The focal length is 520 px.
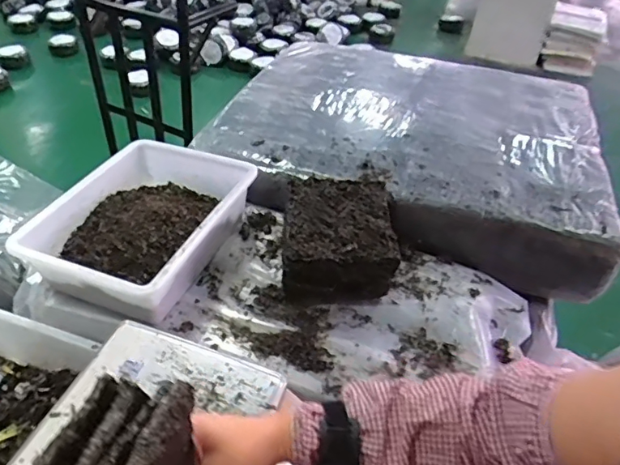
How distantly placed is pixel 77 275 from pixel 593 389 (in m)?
0.663

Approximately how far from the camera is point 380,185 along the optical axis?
36.81 inches

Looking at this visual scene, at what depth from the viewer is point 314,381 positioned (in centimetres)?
75.1

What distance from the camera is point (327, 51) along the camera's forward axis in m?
1.456

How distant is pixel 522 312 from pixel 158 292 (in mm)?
593

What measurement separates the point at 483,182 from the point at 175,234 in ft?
1.897

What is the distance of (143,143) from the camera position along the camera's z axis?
3.273ft

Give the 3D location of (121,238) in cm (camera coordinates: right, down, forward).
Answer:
(-30.2, 1.0, 81.3)

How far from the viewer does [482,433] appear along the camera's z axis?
0.440m

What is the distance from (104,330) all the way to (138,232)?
0.550ft

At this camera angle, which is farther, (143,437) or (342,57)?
(342,57)

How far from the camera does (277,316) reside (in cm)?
83.3

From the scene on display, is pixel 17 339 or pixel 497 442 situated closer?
pixel 497 442

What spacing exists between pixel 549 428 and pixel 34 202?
4.410 ft

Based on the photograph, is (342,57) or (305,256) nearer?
(305,256)

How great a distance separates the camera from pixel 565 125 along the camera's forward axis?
1.195 meters

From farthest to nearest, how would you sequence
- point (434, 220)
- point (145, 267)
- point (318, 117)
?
point (318, 117), point (434, 220), point (145, 267)

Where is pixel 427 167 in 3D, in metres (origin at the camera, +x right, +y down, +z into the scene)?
(0.231, -0.129, 1.025)

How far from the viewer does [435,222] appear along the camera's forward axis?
0.966 meters

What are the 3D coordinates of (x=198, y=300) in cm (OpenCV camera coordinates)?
(-18.2, 11.2, 83.9)

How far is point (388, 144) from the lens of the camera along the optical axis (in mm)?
1087

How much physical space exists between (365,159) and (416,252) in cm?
21.7

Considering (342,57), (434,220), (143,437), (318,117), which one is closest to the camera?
(143,437)
